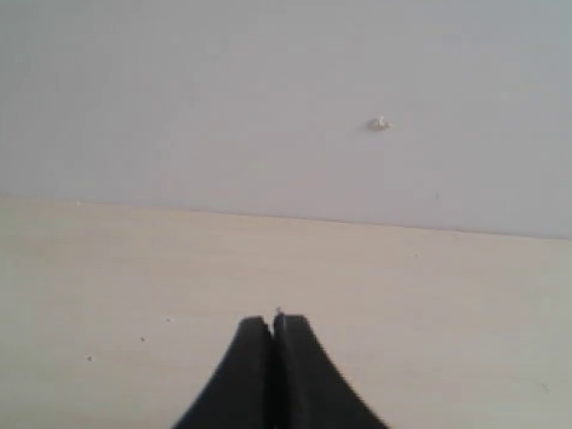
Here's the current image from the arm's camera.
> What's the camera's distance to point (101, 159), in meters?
Estimated at 0.687 meters.
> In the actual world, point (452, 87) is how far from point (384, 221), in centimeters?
Approximately 17.5 centimeters.
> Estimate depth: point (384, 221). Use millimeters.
The camera is 727 millimeters from point (384, 221).
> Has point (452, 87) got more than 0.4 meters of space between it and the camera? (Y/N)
Y
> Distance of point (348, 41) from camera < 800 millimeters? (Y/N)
Y
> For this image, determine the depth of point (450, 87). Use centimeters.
Roughly 65.1 centimeters.
